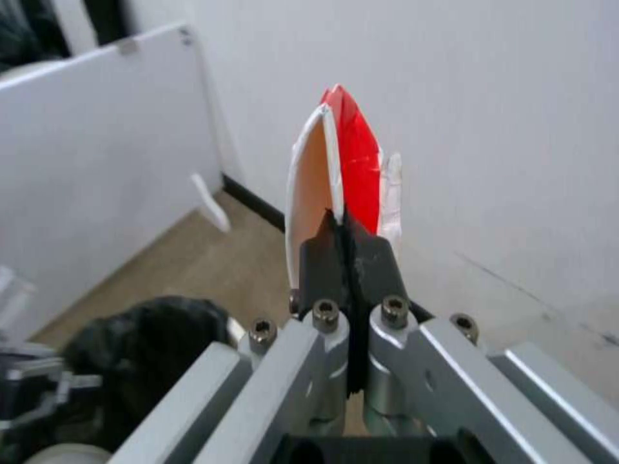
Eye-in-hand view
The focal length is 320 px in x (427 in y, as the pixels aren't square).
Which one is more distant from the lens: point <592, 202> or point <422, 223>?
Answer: point <422, 223>
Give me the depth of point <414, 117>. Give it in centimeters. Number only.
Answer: 53.7
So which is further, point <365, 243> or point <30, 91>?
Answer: point <30, 91>
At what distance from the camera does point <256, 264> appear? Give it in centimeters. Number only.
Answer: 89.8
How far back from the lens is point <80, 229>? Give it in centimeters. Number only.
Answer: 75.2
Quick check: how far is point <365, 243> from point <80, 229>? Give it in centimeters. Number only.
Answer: 85.5
